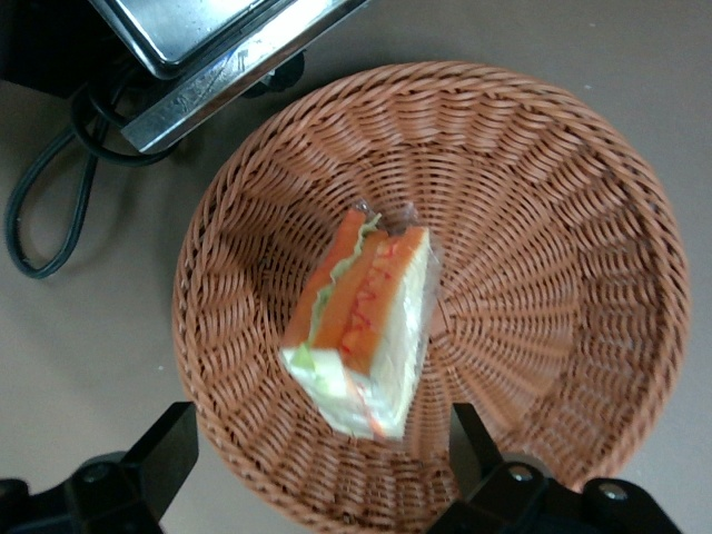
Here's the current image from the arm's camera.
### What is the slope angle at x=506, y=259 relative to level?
1 degree

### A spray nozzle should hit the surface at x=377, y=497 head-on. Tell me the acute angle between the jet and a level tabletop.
29 degrees

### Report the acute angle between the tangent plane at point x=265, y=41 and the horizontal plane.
12 degrees

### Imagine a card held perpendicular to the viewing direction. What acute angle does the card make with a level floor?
10 degrees

